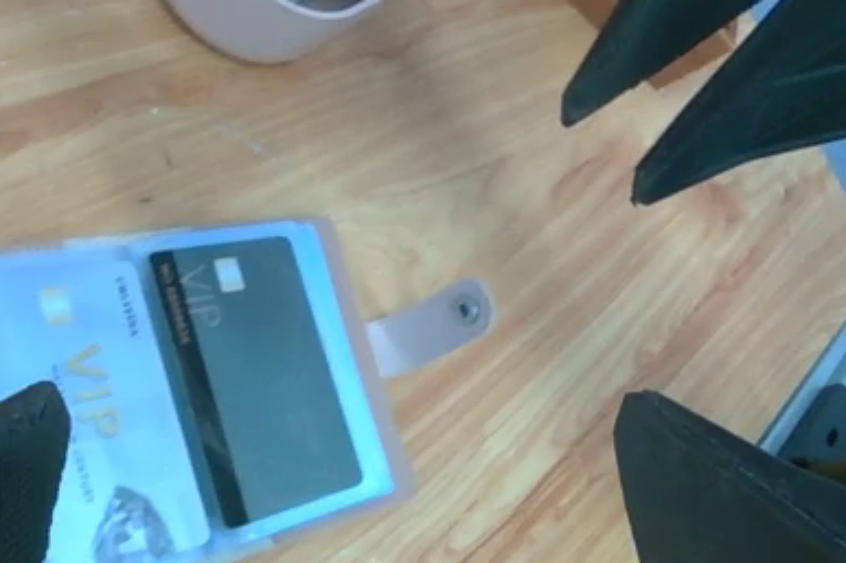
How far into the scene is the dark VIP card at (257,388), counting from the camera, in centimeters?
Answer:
Approximately 29.4 cm.
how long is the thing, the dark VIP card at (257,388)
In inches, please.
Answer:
Probably 3.3 in.
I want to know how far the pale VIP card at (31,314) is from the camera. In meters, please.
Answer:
The camera is 0.259 m from the pale VIP card at (31,314).
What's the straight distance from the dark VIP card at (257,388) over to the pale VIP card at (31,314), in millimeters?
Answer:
About 72 mm, straight-line.
